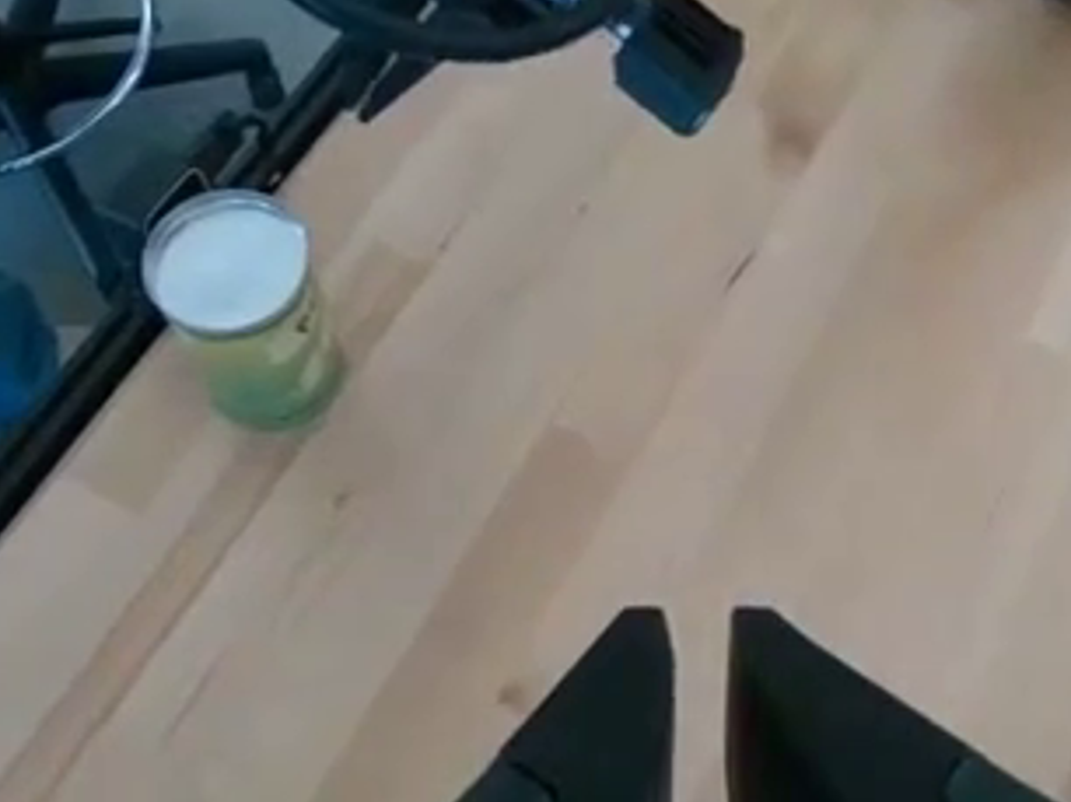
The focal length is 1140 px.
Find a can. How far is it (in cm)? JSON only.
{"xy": [232, 292], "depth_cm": 46.4}
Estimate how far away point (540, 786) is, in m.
0.07
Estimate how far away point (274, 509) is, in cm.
53.1
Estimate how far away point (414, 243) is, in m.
0.59
